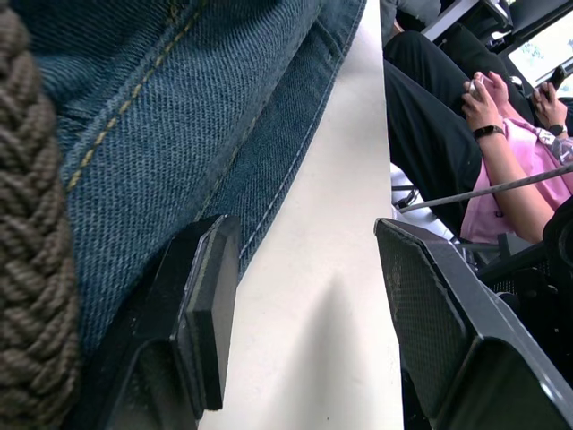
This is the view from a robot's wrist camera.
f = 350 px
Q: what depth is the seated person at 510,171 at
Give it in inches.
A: 31 in
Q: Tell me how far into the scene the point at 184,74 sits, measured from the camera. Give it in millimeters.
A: 81 mm
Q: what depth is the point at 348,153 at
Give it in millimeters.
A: 165 mm
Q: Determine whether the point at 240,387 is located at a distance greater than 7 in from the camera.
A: No
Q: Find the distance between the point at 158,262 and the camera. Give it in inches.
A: 3 in
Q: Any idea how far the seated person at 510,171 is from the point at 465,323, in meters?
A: 0.89 m
